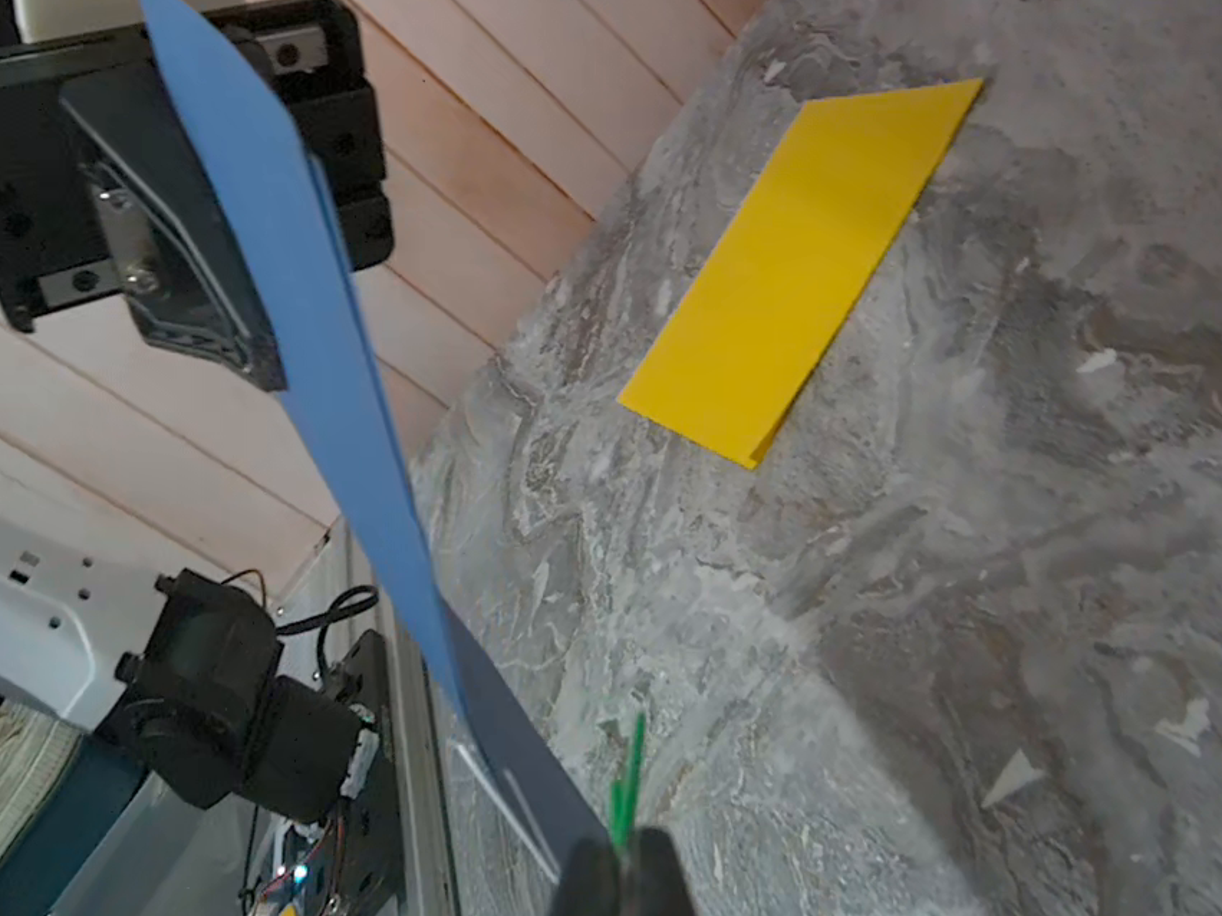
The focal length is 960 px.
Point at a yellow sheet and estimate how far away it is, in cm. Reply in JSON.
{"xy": [819, 220], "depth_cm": 51.2}
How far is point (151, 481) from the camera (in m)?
0.810
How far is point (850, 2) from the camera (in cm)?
63.4
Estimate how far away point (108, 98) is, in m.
0.200
